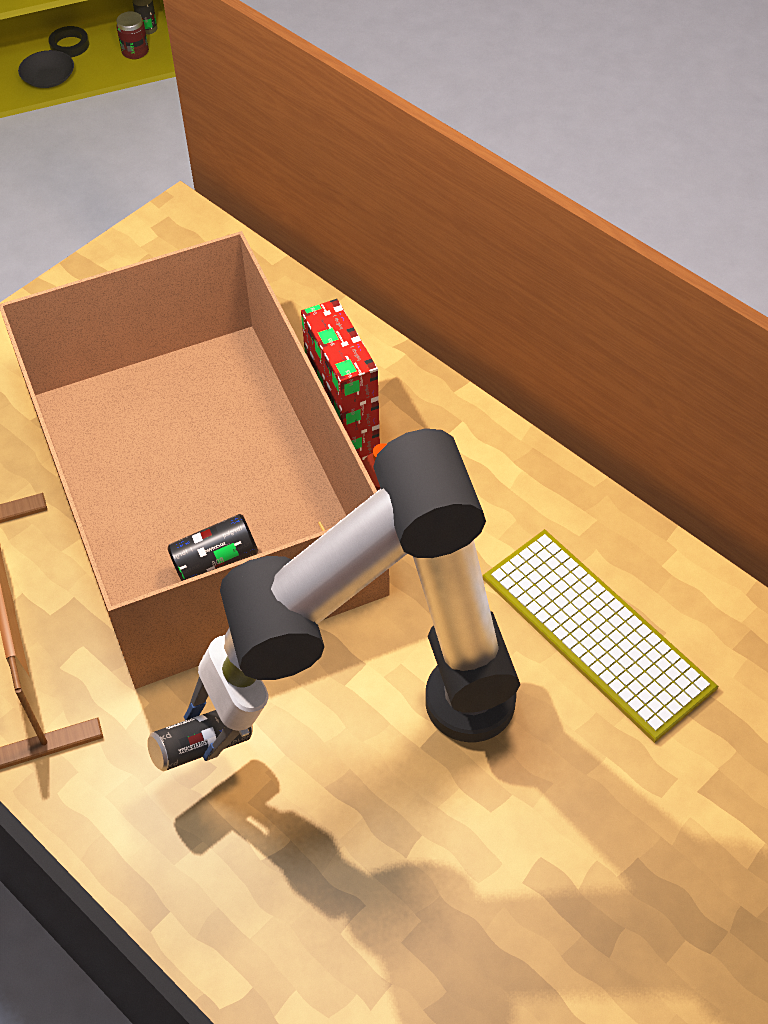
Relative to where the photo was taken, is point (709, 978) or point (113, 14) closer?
point (709, 978)

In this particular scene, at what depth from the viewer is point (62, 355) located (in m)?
2.29

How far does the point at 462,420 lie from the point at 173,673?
63.9cm

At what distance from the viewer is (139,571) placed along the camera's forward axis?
2.13m

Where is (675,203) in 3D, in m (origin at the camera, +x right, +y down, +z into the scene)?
(0.737, -0.780, 3.526)

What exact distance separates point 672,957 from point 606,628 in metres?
0.48

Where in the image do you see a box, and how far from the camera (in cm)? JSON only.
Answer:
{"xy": [344, 372], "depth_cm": 206.6}

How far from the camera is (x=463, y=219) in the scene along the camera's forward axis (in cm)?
213.3

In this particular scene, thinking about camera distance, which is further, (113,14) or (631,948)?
(113,14)

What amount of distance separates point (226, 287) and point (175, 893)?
99.7cm

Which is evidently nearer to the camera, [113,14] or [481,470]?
[481,470]

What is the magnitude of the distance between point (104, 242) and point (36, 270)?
0.95 meters

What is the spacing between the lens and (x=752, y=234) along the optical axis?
3459mm

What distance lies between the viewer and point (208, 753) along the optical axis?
1817 mm

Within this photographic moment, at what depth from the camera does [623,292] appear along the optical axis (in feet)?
6.46

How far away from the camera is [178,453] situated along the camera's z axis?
2258 millimetres

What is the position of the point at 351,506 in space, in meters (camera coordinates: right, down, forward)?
(-0.049, -0.008, 2.119)

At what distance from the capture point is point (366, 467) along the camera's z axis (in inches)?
82.70
